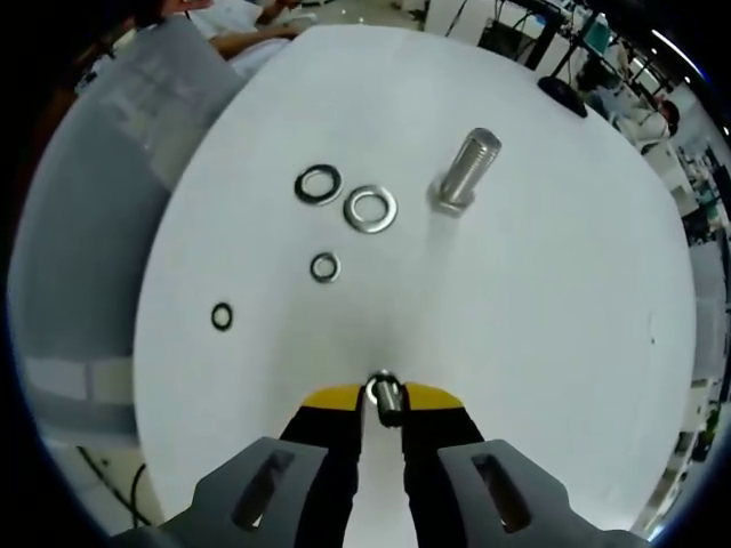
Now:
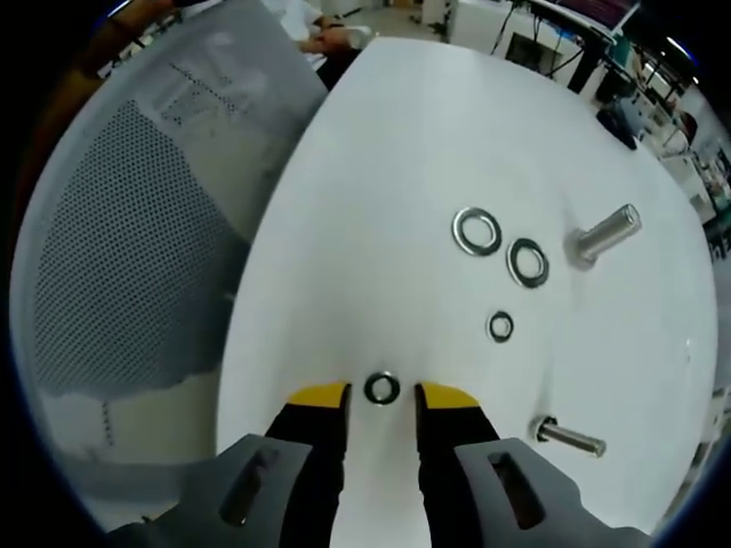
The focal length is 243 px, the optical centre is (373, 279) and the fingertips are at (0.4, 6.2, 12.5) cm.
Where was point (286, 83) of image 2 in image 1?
[207, 83]
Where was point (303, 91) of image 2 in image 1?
[222, 87]
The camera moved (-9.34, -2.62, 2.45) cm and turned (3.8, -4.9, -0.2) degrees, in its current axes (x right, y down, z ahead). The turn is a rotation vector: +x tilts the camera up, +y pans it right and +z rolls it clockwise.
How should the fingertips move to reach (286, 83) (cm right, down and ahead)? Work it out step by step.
Match in image 1: (207, 83)
Lens distortion: too large to triangulate
Depth by eye ≈ 16.2 cm
Right of the camera ≈ -8.2 cm
Down from the camera ≈ -18.5 cm
From the fingertips = (right, down, depth) - fingertips = (-8.2, -18.5, 16.2) - (0.4, 6.2, 12.5) = (-8.6, -24.7, 3.7) cm
Between the fingers? no
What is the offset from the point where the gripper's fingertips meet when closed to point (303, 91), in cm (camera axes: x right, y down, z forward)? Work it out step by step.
Match in image 1: (222, 87)
Lens distortion: too large to triangulate
Depth by eye ≈ 18.1 cm
Right of the camera ≈ -7.0 cm
Down from the camera ≈ -18.7 cm
From the fingertips = (right, down, depth) - fingertips = (-7.0, -18.7, 18.1) - (0.4, 6.2, 12.5) = (-7.4, -24.9, 5.6) cm
Between the fingers? no
